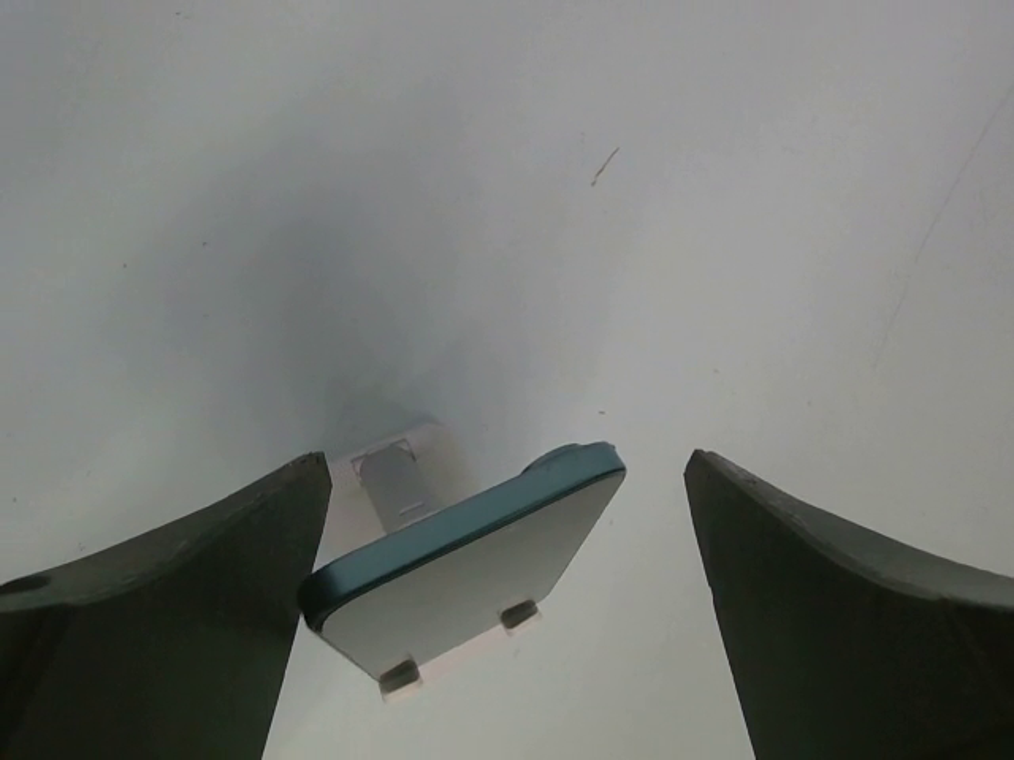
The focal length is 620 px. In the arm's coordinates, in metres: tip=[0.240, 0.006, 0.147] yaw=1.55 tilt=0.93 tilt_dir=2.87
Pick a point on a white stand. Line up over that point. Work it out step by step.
White stand: pixel (396, 477)
Where the gripper would land: (504, 458)
Offset right in the picture ≈ -0.009 m
Offset up in the picture ≈ -0.020 m
Picture right, in the arm's axes = (cos(yaw), sin(yaw)) = (cos(1.55), sin(1.55)) = (0.021, 1.000)
Picture up, in the arm's axes = (-sin(yaw), cos(yaw)) = (-1.000, 0.021)
Move = offset right × picture right + offset up × picture up = -0.009 × (0.021, 1.000) + (-0.020) × (-1.000, 0.021) = (0.020, -0.009) m
Target = tip + move = (0.240, 0.006) + (0.020, -0.009) = (0.260, -0.003) m
Distance to move = √(0.020² + (-0.009)²) = 0.022 m
Already lined up (within 0.02 m)? 0.022 ≥ 0.02, so no
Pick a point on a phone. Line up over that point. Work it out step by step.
Phone: pixel (476, 558)
Where the gripper would land: (504, 458)
Offset right in the picture ≈ -0.012 m
Offset up in the picture ≈ -0.018 m
Picture right, in the arm's axes = (cos(yaw), sin(yaw)) = (cos(1.55), sin(1.55)) = (0.021, 1.000)
Picture up, in the arm's axes = (-sin(yaw), cos(yaw)) = (-1.000, 0.021)
Move = offset right × picture right + offset up × picture up = -0.012 × (0.021, 1.000) + (-0.018) × (-1.000, 0.021) = (0.018, -0.012) m
Target = tip + move = (0.240, 0.006) + (0.018, -0.012) = (0.258, -0.006) m
Distance to move = √(0.018² + (-0.012)²) = 0.022 m
Already lined up (within 0.02 m)? 0.022 ≥ 0.02, so no
